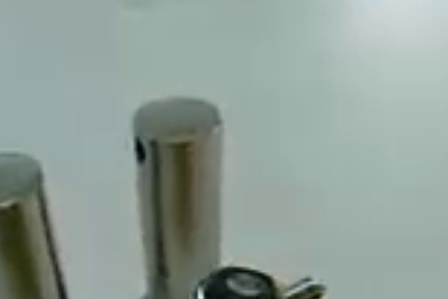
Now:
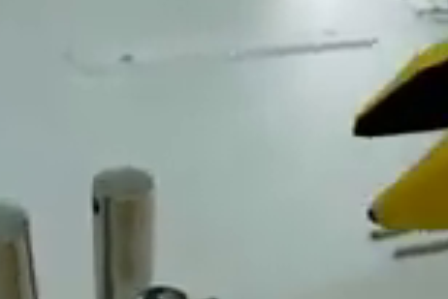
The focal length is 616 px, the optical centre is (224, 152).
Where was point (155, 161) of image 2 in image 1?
[217, 92]
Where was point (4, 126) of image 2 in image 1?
[42, 65]
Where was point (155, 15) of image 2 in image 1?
out of view
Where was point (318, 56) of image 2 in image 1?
out of view
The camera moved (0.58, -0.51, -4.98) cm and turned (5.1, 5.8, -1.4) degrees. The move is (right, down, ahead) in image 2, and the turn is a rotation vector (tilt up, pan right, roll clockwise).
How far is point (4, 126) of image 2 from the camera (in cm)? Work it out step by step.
Match in image 1: (42, 65)
Lens distortion: too large to triangulate
Depth ≈ 36.1 cm
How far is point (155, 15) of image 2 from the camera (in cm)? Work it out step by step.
Match in image 1: out of view, so can't triangulate
Depth ≈ 62.8 cm
